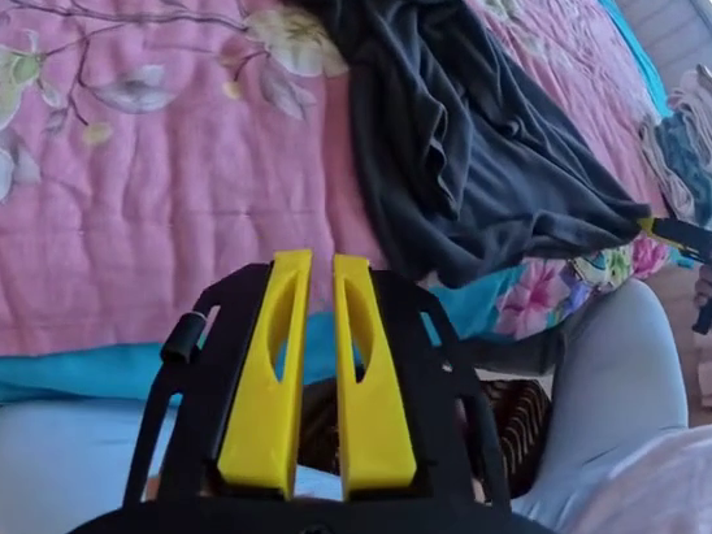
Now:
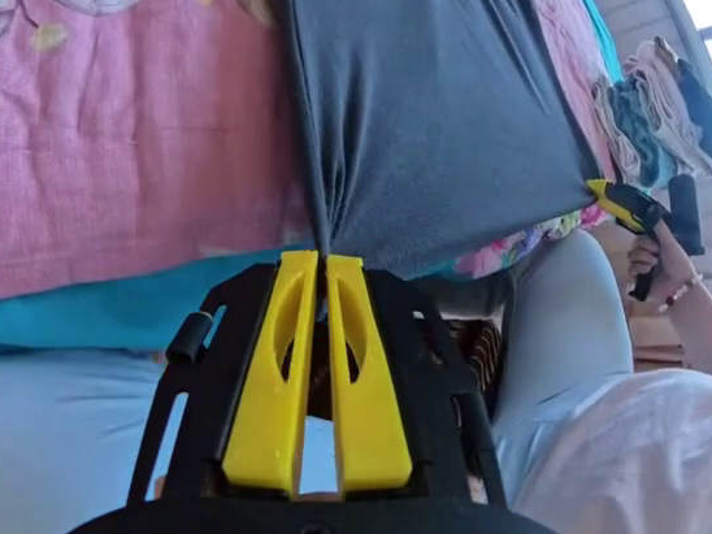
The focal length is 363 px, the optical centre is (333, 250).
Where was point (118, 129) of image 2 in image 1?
[157, 214]
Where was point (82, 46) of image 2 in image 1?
[126, 141]
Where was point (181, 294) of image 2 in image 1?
hidden
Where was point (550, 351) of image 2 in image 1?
[596, 411]
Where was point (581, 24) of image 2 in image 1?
[622, 62]
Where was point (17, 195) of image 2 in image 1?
[73, 268]
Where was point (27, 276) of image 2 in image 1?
[80, 335]
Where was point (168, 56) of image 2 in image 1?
[200, 149]
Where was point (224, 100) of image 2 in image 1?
[251, 186]
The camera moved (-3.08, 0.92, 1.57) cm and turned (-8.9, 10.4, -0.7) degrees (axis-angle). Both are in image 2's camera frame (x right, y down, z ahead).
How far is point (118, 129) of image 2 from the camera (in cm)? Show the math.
In image 1: (157, 214)
Lens distortion: too large to triangulate
Estimated depth ≈ 16.4 cm
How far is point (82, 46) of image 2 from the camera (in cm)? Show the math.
In image 1: (126, 141)
Lens distortion: too large to triangulate
Estimated depth ≈ 14.9 cm
